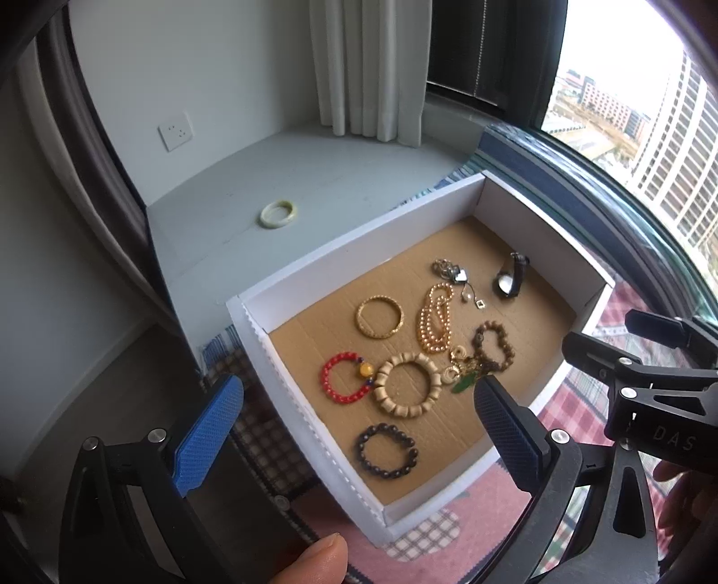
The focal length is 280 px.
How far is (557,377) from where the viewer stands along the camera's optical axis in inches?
9.31

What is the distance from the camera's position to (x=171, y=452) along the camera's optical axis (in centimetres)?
6.0

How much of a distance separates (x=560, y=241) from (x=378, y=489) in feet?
1.466

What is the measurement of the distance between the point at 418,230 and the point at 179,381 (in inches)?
42.69

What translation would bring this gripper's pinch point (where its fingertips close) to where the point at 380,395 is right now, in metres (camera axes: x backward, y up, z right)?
(-0.192, -0.085, 0.029)

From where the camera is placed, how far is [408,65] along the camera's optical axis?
0.481m

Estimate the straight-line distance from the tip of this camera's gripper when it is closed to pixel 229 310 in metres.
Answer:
0.220

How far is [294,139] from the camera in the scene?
2.355 feet

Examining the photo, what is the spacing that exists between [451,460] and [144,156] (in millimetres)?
936

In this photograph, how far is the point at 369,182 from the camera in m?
0.577

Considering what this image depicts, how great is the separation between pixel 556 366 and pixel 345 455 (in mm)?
273

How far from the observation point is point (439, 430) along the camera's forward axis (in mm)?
304

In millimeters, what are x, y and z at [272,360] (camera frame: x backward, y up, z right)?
(-270, -64, -86)

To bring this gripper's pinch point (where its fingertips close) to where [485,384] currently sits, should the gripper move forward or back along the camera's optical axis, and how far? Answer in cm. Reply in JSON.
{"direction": "back", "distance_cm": 3.1}

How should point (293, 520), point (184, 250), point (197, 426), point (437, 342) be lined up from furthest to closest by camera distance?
1. point (184, 250)
2. point (437, 342)
3. point (293, 520)
4. point (197, 426)

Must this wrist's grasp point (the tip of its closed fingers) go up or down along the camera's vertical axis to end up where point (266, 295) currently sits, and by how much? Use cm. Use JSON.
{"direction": "up", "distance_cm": 3.7}

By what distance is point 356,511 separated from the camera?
0.184m

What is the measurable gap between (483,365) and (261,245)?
16.71 inches

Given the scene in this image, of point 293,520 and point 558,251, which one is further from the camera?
point 558,251

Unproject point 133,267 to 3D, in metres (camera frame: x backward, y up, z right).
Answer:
(-0.528, 0.077, -0.563)

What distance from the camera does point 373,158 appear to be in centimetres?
63.1

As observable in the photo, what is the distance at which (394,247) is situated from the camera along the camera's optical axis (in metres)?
0.423

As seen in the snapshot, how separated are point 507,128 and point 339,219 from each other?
486 millimetres

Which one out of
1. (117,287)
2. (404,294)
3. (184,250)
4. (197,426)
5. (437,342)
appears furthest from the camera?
(117,287)

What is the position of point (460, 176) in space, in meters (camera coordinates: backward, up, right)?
(-0.576, 0.284, 0.244)

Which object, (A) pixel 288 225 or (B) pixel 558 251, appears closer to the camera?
(B) pixel 558 251

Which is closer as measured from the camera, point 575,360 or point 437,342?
point 575,360
